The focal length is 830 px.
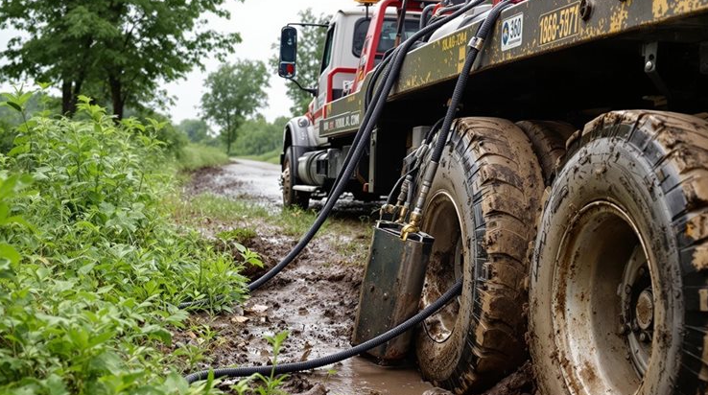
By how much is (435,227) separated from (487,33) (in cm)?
115

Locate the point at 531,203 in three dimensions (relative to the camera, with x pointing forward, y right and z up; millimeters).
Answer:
(3581, 771, -27)

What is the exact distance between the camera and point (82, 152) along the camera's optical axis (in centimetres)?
549

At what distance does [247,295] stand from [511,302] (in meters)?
2.32

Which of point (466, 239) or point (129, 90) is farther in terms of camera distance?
point (129, 90)

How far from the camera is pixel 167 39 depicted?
72.4ft

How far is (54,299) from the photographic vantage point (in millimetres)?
3030

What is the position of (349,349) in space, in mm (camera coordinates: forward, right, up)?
(3885, -19, -712)

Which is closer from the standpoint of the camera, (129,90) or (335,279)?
(335,279)

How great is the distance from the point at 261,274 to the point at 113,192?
4.01 ft

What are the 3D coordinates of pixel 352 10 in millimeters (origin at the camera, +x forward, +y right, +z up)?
(9661, -15, 2180)

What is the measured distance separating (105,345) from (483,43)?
204 cm

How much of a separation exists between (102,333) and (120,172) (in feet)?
10.2

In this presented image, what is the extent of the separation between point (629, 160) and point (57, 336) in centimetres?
185

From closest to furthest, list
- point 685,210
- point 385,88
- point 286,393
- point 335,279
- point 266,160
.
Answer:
point 685,210 < point 286,393 < point 385,88 < point 335,279 < point 266,160

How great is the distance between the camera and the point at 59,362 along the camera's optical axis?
8.08 feet

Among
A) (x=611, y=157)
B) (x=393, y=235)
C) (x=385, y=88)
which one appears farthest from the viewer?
(x=385, y=88)

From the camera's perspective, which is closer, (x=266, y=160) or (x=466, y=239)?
(x=466, y=239)

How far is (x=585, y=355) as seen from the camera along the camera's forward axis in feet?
9.46

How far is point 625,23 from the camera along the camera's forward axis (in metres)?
2.59

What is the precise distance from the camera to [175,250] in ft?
17.5

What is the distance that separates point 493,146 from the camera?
373cm

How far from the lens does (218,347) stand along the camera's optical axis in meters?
4.16
